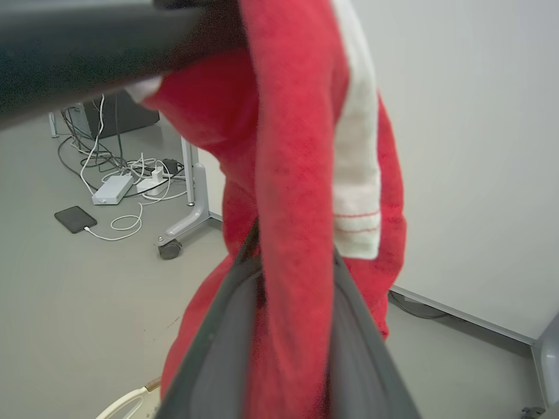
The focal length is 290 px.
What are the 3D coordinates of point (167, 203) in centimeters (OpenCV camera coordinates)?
(-43.9, -2.4, 113.9)

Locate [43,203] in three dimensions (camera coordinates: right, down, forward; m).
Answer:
(-0.904, -0.023, 1.099)

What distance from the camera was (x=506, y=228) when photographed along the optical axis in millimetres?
519

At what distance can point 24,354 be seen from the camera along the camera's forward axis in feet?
1.958

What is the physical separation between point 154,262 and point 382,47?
79.5 centimetres

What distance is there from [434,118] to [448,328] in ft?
1.718

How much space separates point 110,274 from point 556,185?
1.029 m

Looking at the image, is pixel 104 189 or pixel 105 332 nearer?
pixel 105 332

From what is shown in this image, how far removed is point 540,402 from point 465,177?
498mm

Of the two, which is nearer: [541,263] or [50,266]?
[541,263]

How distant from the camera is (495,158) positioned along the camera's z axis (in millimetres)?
482

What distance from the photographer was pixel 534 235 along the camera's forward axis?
498 mm

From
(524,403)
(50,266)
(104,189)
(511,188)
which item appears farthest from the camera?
(104,189)

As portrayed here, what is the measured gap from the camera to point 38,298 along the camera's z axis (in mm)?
725

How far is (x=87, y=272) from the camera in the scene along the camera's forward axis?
0.809 meters

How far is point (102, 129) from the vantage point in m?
1.647

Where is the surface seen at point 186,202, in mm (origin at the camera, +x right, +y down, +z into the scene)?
(-372, -29, 1155)

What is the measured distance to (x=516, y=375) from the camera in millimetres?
588

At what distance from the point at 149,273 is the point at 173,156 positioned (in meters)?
0.993

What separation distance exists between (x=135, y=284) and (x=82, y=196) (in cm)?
60.6

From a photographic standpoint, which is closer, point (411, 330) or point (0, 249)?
point (411, 330)

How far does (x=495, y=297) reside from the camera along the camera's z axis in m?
0.585

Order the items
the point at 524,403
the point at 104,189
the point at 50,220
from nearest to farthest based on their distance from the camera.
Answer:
the point at 524,403, the point at 50,220, the point at 104,189
